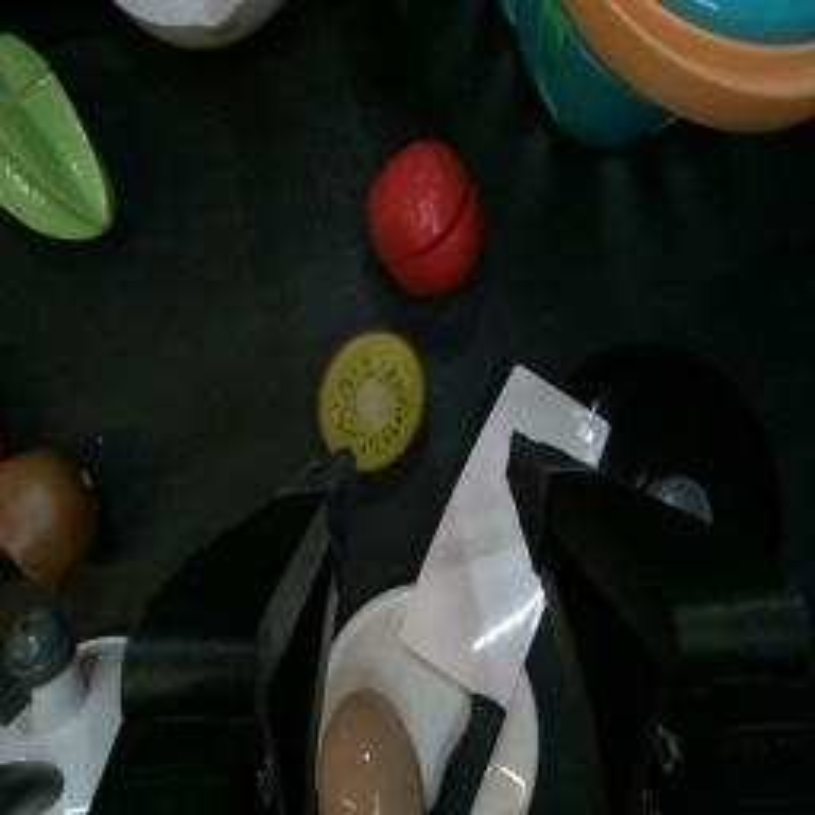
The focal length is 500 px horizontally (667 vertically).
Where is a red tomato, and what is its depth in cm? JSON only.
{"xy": [425, 211], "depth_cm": 24.0}
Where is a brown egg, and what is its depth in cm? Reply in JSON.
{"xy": [370, 765], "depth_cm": 21.3}
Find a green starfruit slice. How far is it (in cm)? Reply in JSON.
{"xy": [58, 144], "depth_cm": 25.3}
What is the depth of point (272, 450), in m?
0.275
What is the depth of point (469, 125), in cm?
28.4
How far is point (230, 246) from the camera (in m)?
0.283
